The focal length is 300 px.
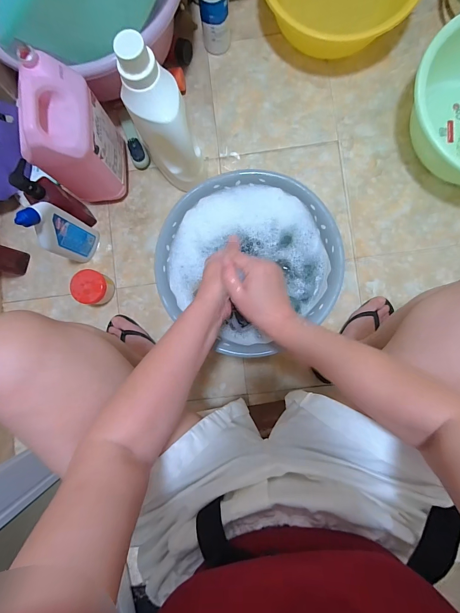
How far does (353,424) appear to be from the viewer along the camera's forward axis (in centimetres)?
37.2

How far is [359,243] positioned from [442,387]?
1.488ft

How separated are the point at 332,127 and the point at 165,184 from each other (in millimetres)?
395

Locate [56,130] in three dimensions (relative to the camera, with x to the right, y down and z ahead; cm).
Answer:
(-27.8, -28.2, 47.5)

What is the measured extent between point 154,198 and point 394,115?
56.3 centimetres

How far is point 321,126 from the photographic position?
26.09 inches

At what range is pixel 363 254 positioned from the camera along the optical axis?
0.67 m

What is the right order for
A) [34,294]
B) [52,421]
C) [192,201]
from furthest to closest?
1. [34,294]
2. [192,201]
3. [52,421]

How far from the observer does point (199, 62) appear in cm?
66.3

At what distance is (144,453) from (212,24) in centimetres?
76.5

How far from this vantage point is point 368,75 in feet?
2.21

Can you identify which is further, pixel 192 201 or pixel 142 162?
pixel 142 162

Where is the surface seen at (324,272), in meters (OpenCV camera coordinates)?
(0.152, -0.054, 0.475)

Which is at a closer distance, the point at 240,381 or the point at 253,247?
the point at 253,247

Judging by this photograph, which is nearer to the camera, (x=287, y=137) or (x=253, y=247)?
(x=253, y=247)

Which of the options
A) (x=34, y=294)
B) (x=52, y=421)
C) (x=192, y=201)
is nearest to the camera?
(x=52, y=421)

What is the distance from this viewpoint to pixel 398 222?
2.180 feet

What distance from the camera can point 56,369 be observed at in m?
0.29

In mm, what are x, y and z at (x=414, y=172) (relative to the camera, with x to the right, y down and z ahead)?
(415, -302, 668)

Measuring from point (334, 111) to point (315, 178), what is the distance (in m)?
0.15

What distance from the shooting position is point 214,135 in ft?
2.25

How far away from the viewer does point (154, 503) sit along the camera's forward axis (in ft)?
1.06

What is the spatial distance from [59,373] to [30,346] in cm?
3.8
